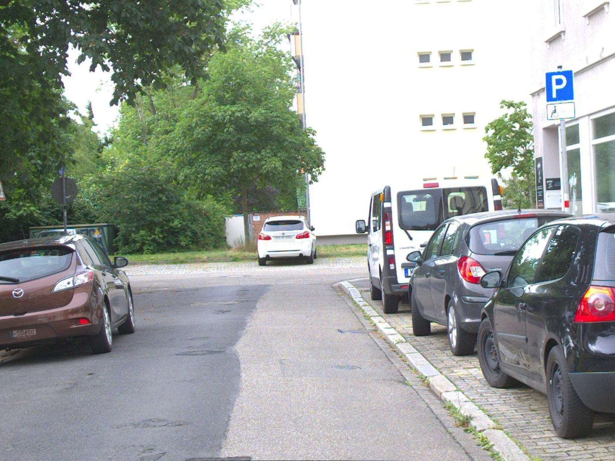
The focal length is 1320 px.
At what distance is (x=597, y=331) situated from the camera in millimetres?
8227

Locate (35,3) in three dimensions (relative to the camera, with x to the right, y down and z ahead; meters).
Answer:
(-5.84, -4.85, 28.24)

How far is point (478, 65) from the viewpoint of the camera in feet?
189

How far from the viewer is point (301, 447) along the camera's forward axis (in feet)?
28.8

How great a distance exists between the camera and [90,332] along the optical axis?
15.0 meters

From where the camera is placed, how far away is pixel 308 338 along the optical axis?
16.5m

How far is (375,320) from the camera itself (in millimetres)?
19626

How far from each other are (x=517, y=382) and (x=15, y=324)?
6326 mm

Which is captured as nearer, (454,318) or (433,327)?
(454,318)

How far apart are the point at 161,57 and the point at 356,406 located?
1602 cm

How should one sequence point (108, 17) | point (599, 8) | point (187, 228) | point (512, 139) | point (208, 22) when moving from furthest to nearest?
point (187, 228) > point (512, 139) > point (208, 22) > point (108, 17) > point (599, 8)

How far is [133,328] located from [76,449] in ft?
29.6

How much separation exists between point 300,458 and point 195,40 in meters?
17.6

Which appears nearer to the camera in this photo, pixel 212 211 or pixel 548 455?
pixel 548 455

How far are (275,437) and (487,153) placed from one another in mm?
49161

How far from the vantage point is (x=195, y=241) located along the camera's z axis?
182 feet

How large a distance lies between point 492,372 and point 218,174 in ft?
117

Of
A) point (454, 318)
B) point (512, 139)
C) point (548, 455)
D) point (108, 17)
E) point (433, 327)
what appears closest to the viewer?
point (548, 455)

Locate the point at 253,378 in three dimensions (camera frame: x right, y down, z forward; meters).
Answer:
(-0.49, 1.36, 12.13)

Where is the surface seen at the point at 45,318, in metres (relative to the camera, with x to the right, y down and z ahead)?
(-2.94, 0.98, 14.75)

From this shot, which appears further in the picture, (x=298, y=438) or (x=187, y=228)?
(x=187, y=228)

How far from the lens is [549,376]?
363 inches

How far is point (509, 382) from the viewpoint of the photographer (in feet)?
36.6
